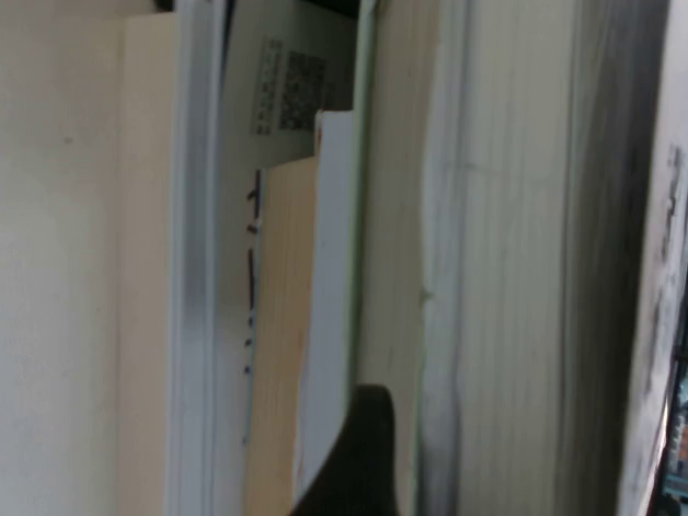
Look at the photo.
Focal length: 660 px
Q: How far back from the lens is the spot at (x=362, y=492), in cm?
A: approximately 7.8 cm
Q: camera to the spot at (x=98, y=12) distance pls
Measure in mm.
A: approximately 195 mm
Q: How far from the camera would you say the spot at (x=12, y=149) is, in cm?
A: approximately 17.8 cm
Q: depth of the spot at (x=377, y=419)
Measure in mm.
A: approximately 96 mm
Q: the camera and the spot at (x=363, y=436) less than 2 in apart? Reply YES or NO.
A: NO
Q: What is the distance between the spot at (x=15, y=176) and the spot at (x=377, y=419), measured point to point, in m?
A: approximately 0.133 m
